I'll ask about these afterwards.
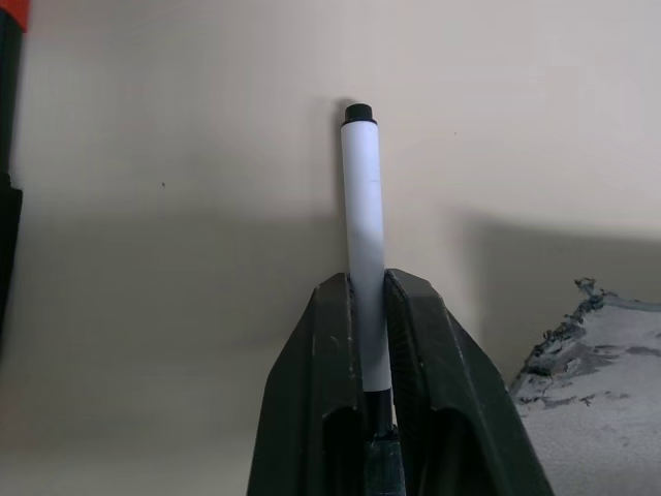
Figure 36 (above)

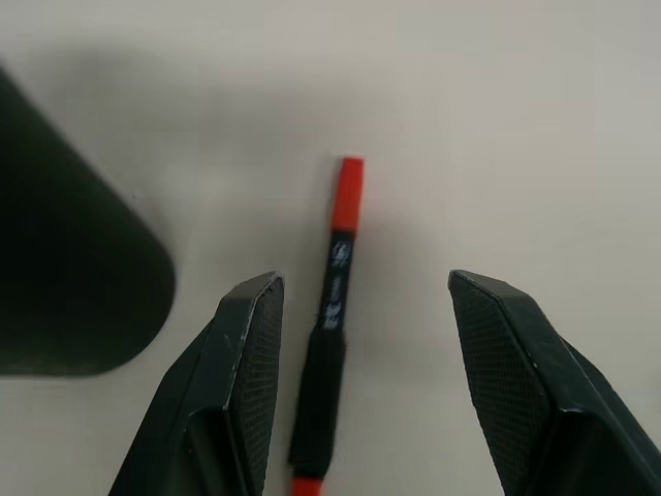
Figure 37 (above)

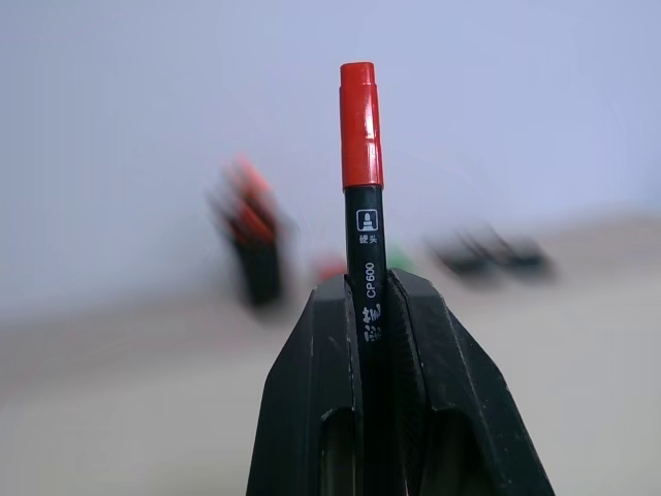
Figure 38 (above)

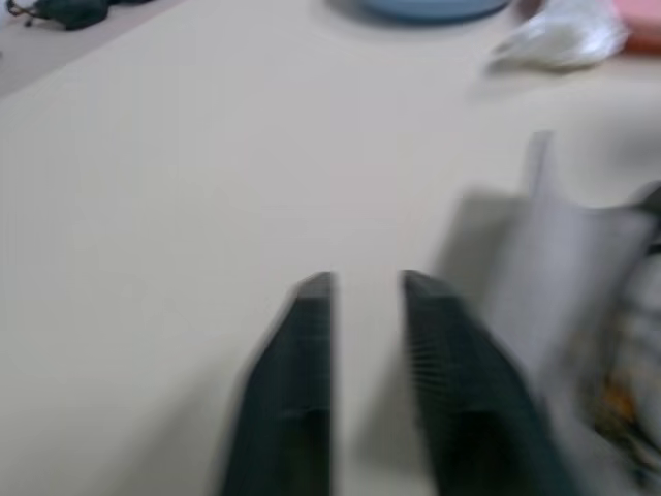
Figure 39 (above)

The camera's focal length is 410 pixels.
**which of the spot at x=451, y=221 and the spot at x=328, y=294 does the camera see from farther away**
the spot at x=451, y=221

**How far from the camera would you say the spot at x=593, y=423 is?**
about 14 centimetres

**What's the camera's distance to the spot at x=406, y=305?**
about 9 centimetres

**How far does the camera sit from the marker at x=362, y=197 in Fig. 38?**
about 10 centimetres

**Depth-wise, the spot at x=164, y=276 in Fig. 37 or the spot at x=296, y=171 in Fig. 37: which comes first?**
the spot at x=164, y=276 in Fig. 37

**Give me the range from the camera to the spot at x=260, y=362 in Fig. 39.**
about 7 centimetres

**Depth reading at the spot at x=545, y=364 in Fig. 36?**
about 10 centimetres

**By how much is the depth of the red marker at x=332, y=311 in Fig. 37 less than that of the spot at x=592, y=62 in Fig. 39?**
15 centimetres

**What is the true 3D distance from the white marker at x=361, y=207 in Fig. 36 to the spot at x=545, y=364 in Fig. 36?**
about 6 centimetres

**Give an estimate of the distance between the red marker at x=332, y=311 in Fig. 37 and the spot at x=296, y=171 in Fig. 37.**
about 6 centimetres

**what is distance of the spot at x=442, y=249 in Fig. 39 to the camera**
about 19 centimetres

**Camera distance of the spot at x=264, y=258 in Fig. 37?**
about 16 centimetres

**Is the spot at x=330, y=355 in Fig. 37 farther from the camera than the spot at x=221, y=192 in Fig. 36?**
yes

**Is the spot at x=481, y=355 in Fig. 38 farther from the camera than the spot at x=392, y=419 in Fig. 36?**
no

